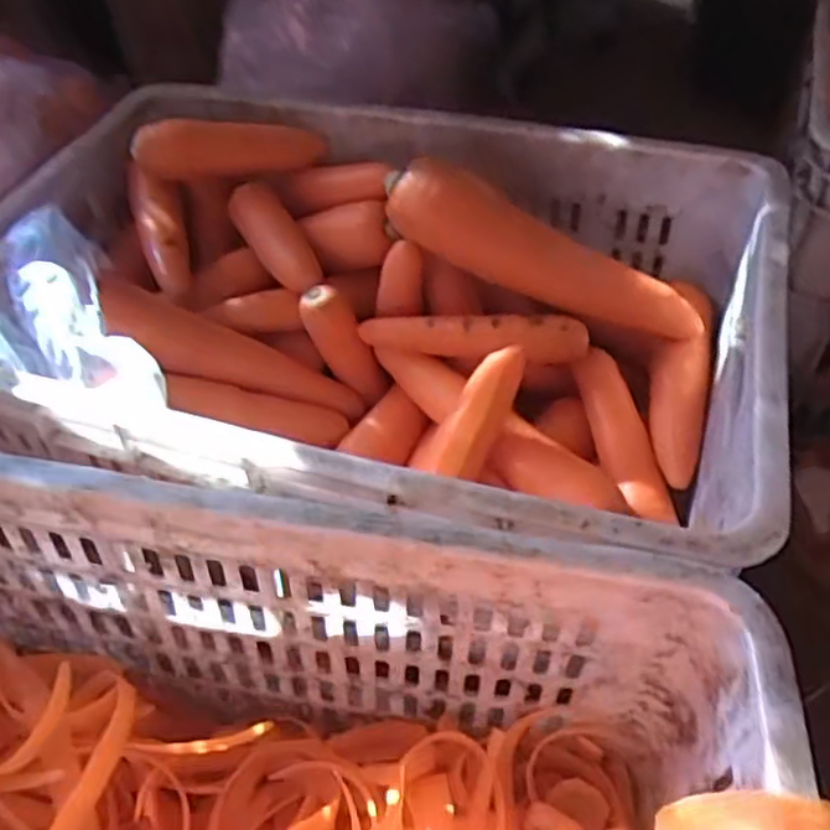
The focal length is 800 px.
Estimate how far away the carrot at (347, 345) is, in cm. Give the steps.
Edges: (313, 286), (372, 404)
Real span ≈ 10.2 cm
Span in pixels = sqrt((372 - 313)^2 + (404 - 286)^2) = 132 px
Depth = focal length * real span / span in pixels = 800 * 10.2 / 132 = 61.8 cm
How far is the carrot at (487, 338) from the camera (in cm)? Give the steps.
Edges: (362, 339), (588, 339)
Real span ≈ 16.9 cm
Span in pixels = 588 - 362 = 226 px
Depth = focal length * real span / span in pixels = 800 * 16.9 / 226 = 59.8 cm
